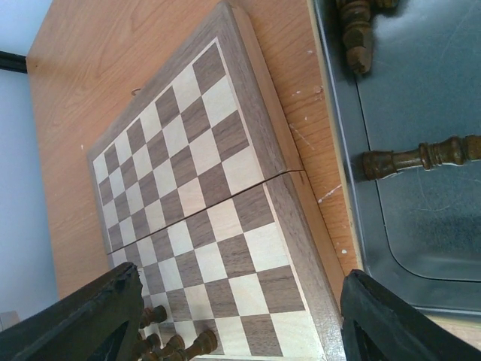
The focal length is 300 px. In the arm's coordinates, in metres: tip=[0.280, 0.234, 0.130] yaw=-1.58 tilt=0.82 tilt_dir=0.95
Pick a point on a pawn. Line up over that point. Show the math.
Pawn: at (158, 315)
Spot straight below the gripper: (355, 229)
Gap right in the picture ~ -0.187 m
Gap up in the picture ~ -0.110 m
Picture right, in the arm's axes = (cos(yaw), sin(yaw)) = (cos(-1.58), sin(-1.58)) = (-0.009, -1.000)
Picture up, in the arm's axes = (-sin(yaw), cos(yaw)) = (1.000, -0.009)
Move = gap right * picture right + gap up * picture up = -0.187 * (-0.009, -1.000) + (-0.110) * (1.000, -0.009) = (-0.108, 0.188) m
Goal = tip + move = (0.280, 0.234) + (-0.108, 0.188) = (0.172, 0.422) m
Length of the move = sqrt((-0.108)**2 + 0.188**2) = 0.217 m
Lined up already (within 0.02 m)? 0.217 >= 0.02, so no
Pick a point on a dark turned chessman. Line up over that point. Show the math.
Dark turned chessman: at (455, 150)
Spot straight below the gripper: (355, 229)
Gap right in the picture ~ 0.045 m
Gap up in the picture ~ 0.043 m
Picture right, in the arm's axes = (cos(yaw), sin(yaw)) = (cos(-1.58), sin(-1.58)) = (-0.009, -1.000)
Picture up, in the arm's axes = (-sin(yaw), cos(yaw)) = (1.000, -0.009)
Move = gap right * picture right + gap up * picture up = 0.045 * (-0.009, -1.000) + 0.043 * (1.000, -0.009) = (0.043, -0.045) m
Goal = tip + move = (0.280, 0.234) + (0.043, -0.045) = (0.323, 0.189) m
Length of the move = sqrt(0.043**2 + (-0.045)**2) = 0.062 m
Lined up already (within 0.02 m)? 0.062 >= 0.02, so no
